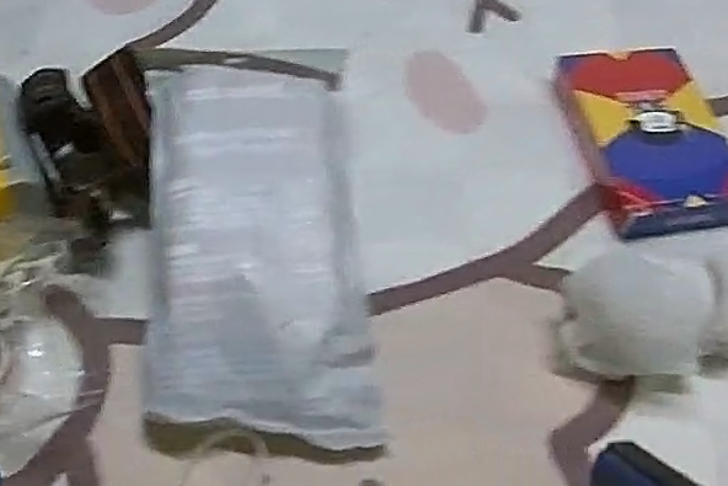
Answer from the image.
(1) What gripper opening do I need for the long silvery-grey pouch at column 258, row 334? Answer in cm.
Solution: 6.6 centimetres
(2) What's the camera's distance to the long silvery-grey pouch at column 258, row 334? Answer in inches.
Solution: 11.6 inches
